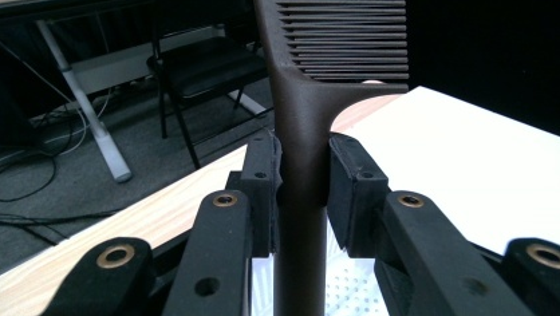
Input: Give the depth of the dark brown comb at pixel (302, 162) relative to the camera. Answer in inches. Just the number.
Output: 4.0
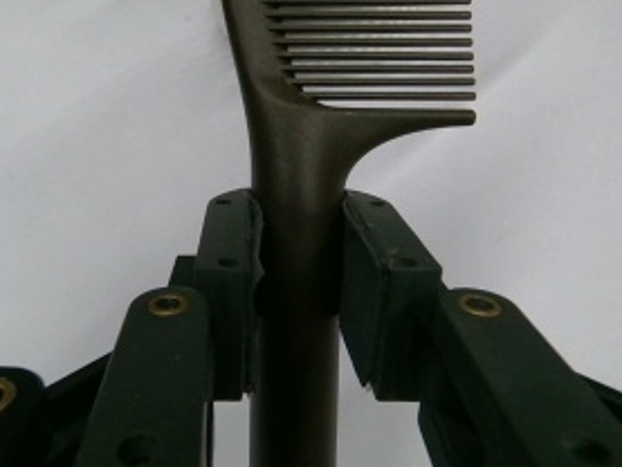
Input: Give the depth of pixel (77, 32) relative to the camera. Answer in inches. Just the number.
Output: 9.4
